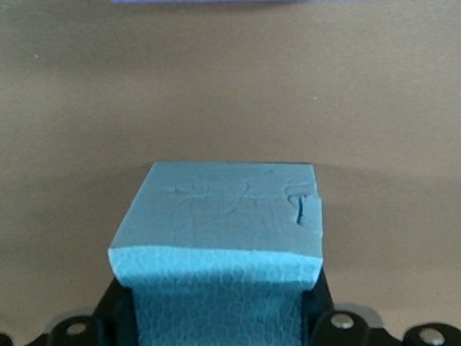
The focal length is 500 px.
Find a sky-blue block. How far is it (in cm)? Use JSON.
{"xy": [215, 248], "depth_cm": 13.3}
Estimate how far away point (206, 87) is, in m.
0.172
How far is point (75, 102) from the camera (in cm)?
17.5
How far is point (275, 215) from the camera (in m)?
0.149
